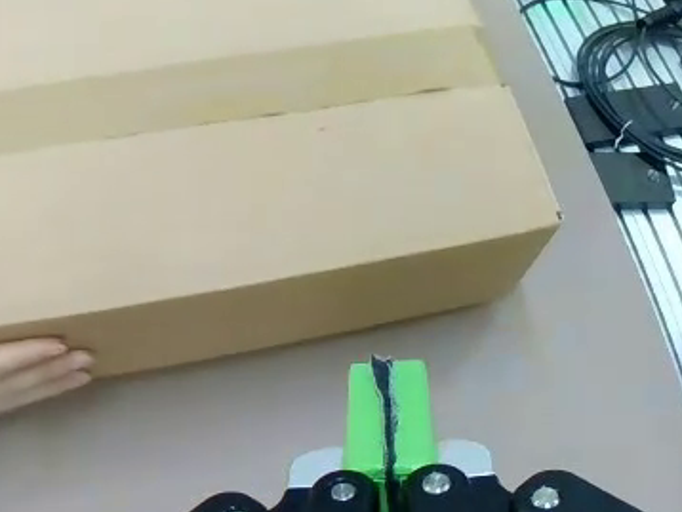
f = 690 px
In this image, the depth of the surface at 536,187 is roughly 374 mm.
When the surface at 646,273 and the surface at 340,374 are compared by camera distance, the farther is the surface at 646,273.
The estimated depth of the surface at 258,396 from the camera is 419 mm.
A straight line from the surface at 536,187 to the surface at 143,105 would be 228 mm long.
